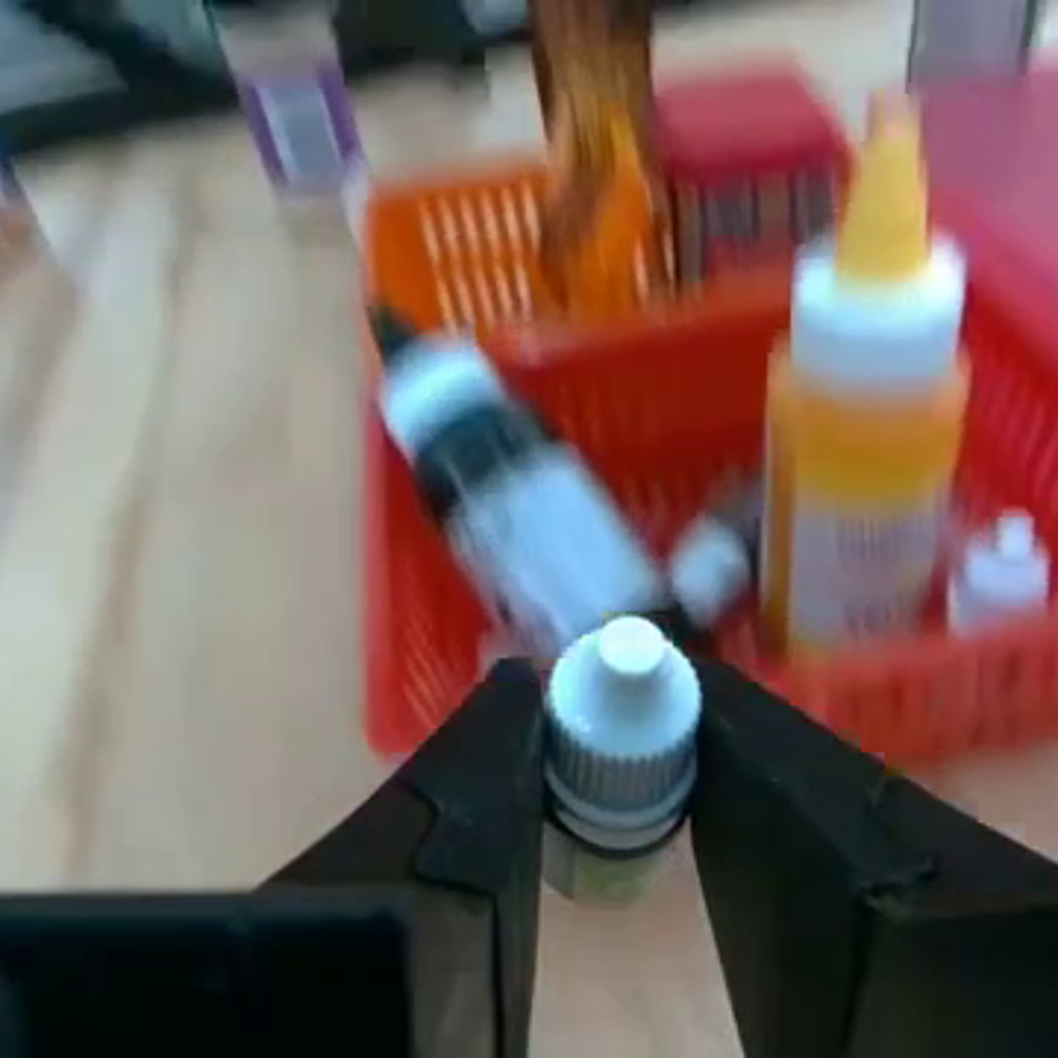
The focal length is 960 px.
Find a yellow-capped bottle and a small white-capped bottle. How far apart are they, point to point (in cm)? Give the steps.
Yellow-capped bottle: pixel (865, 412), depth ≈ 15.5 cm
Small white-capped bottle: pixel (1000, 577), depth ≈ 17.4 cm
Difference in the image plane ≈ 4.2 cm
Depth difference = 17.4 - 15.5 = 1.9 cm
Distance = √(difference in the image plane² + depth difference²) = √(4.2² + 1.9²) = 4.6 cm
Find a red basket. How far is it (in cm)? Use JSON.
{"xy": [648, 386], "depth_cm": 23.8}
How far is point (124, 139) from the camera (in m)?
0.576
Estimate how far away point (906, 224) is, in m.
0.145
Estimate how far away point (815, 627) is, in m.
0.192
